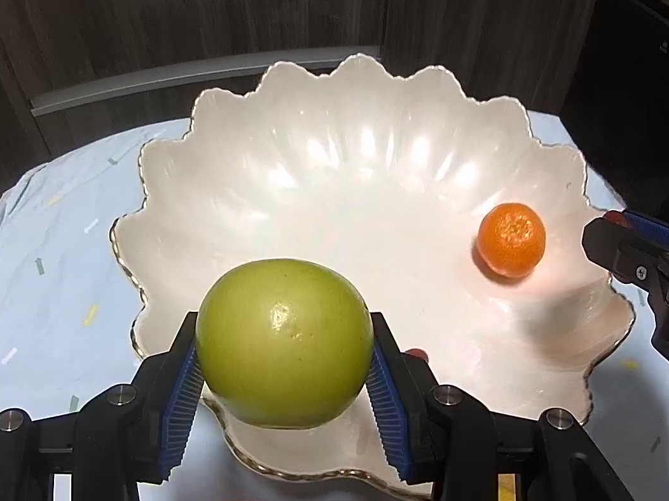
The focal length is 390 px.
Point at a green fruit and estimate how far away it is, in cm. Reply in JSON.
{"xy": [282, 330], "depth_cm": 8.0}
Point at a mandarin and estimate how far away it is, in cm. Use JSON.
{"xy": [512, 233], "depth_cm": 19.8}
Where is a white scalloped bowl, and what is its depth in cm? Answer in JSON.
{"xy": [364, 173], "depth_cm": 28.2}
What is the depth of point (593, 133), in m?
0.538
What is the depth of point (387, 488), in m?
0.107
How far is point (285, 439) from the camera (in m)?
0.133
